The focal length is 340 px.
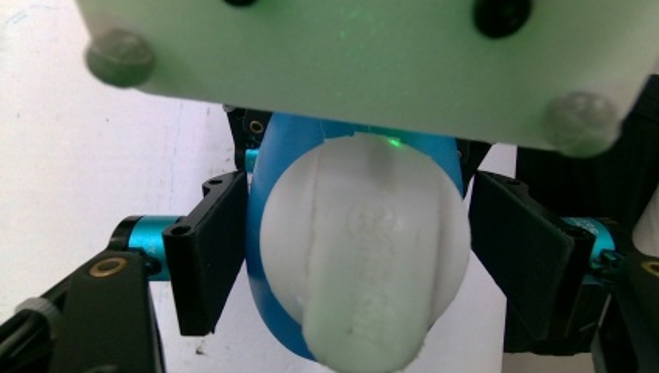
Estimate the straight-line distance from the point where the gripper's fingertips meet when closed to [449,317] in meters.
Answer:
0.223

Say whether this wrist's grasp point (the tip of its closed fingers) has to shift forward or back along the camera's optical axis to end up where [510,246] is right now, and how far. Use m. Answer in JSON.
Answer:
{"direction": "back", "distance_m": 0.019}

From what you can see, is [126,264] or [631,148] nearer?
[126,264]

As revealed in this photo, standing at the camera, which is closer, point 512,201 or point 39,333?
point 39,333

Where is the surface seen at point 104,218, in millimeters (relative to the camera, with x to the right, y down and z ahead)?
(-201, 28, 300)

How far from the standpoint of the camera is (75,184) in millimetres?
302

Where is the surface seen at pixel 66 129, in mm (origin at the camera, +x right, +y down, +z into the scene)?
(-241, -52, 306)

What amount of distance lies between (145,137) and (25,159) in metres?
0.112

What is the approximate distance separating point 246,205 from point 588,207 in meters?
0.453

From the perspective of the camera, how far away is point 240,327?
29.1 centimetres

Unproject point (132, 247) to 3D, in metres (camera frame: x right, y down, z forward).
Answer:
(-0.048, 0.015, 0.082)

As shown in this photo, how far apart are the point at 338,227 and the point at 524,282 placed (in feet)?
0.190

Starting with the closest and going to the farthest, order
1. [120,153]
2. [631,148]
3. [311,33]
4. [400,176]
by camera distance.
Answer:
1. [311,33]
2. [400,176]
3. [120,153]
4. [631,148]

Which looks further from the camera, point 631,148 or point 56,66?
point 631,148

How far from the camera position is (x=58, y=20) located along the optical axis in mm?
314

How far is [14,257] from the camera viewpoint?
0.300 meters

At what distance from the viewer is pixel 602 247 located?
79mm

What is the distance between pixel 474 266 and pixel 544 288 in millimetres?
226

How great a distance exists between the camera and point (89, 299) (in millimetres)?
61

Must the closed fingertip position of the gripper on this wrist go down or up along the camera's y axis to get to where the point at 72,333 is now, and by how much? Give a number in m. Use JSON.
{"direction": "down", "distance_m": 0.016}

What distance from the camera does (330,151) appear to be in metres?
0.073

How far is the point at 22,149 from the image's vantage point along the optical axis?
30.6cm

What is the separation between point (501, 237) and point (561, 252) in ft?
0.081

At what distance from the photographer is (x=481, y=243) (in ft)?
0.395

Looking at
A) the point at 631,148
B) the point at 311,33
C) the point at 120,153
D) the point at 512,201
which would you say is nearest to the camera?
the point at 311,33

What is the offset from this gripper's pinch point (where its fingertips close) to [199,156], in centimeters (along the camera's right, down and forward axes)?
(-12.6, -3.5, 18.8)

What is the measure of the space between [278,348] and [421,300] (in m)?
0.264
